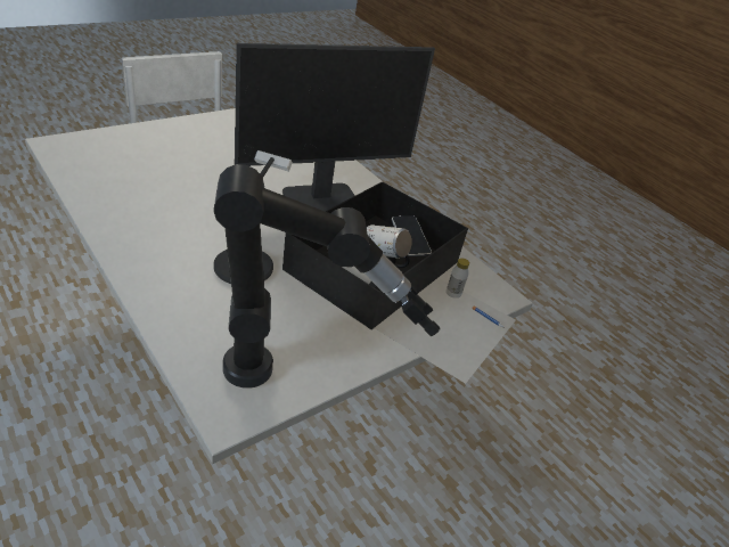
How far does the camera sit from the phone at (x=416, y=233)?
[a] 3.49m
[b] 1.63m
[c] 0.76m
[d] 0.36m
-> b
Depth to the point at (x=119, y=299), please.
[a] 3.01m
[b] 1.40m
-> b
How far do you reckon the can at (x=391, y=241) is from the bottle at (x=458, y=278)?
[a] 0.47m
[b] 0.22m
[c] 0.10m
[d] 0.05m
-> b
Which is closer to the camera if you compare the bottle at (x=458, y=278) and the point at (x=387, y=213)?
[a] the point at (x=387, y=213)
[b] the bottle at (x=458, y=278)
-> b
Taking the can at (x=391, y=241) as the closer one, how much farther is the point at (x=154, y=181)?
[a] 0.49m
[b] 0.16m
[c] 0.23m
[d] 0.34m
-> d
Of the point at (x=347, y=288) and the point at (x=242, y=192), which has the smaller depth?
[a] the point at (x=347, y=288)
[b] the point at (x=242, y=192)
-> b
